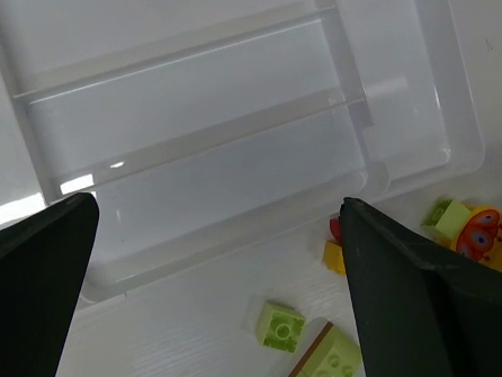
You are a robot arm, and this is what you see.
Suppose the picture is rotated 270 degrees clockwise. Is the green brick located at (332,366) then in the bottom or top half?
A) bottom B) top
B) top
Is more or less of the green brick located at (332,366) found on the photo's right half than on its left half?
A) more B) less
A) more
